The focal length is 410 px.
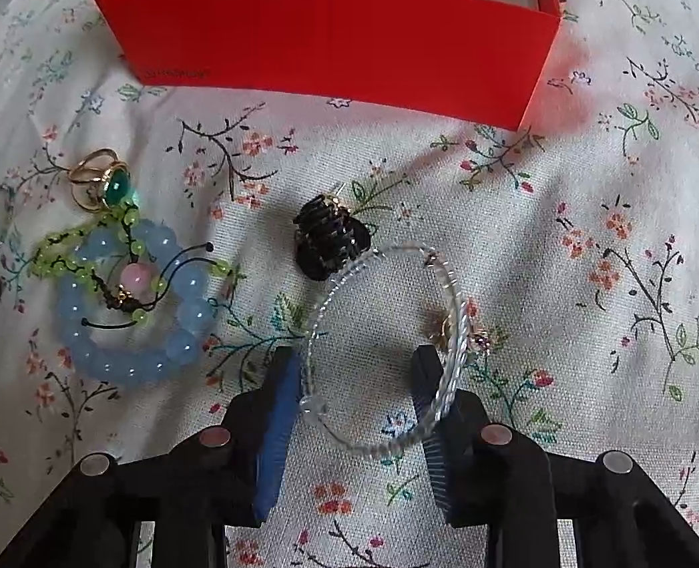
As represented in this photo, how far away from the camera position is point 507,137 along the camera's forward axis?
0.143 metres

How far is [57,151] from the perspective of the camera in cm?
15.6

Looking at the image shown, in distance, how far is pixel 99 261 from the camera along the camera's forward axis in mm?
140

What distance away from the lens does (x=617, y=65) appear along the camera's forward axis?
148 mm

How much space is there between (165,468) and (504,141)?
150 millimetres

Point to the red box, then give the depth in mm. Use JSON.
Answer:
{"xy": [331, 24], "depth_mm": 117}

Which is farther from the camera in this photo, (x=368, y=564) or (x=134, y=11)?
(x=134, y=11)

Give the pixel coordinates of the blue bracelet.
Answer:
(137, 311)

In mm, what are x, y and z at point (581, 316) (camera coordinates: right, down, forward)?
(74, 12, 117)

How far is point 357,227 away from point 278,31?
0.077 m

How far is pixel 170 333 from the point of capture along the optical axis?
12.9cm

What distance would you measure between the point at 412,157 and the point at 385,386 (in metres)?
0.080

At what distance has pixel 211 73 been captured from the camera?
151 mm

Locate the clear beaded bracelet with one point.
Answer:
(388, 344)

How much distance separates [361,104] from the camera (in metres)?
0.150

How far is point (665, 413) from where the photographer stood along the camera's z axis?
104 mm

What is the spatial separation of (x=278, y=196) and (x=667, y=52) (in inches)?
8.89

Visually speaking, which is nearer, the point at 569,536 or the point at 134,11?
the point at 569,536

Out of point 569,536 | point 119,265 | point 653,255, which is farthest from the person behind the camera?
point 119,265

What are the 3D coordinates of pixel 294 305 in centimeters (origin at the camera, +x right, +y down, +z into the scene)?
(-1.8, 0.7, 13.2)
